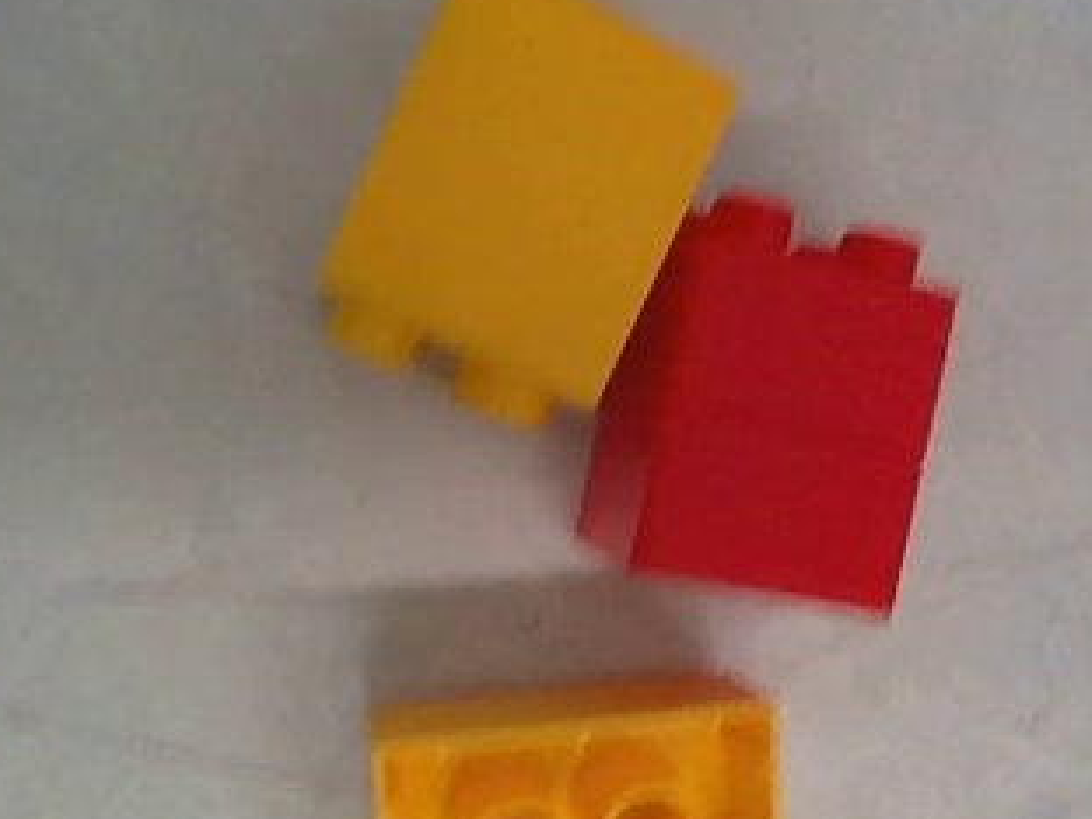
Q1. Estimate the yellow lego seen at (533,169)'s real width, not how big it looks in the image.
A1. The true width of the yellow lego seen at (533,169) is 31 millimetres.

Q2. How much distance separates the camera from the red lego seen at (768,411)?
A2. The camera's distance to the red lego seen at (768,411) comes out to 150 millimetres.

Q3. How much distance lies between the yellow lego seen at (533,169) and the red lego seen at (768,411), point to point?
A3. The straight-line distance between the yellow lego seen at (533,169) and the red lego seen at (768,411) is 36 millimetres.

Q4. Work out how far the yellow lego seen at (533,169) is from the camera's viewpoint.
A4. The estimated depth of the yellow lego seen at (533,169) from the camera is 141 millimetres.

